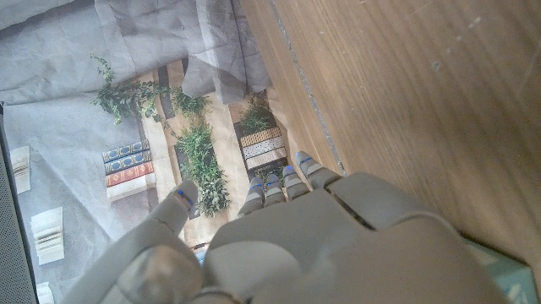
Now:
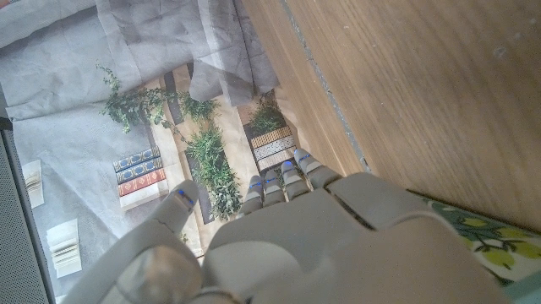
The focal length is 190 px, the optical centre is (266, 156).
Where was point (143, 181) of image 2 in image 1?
[131, 174]
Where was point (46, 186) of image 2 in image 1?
[34, 172]
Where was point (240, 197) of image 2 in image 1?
[227, 194]
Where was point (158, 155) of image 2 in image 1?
[147, 148]
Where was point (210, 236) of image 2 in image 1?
[196, 231]
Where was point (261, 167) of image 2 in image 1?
[249, 166]
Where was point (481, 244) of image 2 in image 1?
hidden
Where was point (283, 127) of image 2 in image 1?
[273, 128]
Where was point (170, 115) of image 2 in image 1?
[161, 109]
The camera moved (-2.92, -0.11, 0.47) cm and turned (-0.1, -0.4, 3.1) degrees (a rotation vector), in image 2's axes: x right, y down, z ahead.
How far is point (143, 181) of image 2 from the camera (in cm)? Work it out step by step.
Same point in image 1: (131, 174)
Lens distortion: small
With the camera's turn undone = (131, 174) rotated by (0.1, 0.4, -3.1) degrees = (134, 181)
Parallax in x = 134 - 143 = -9 px, too small to triangulate
Depth by eye ≈ 54.1 cm
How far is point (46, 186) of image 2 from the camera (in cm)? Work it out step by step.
Same point in image 1: (34, 172)
Lens distortion: small
With the camera's turn undone = (34, 172) rotated by (0.1, 0.4, -3.1) degrees = (39, 184)
Parallax in x = 39 - 46 = -7 px, too small to triangulate
Depth by eye ≈ 55.7 cm
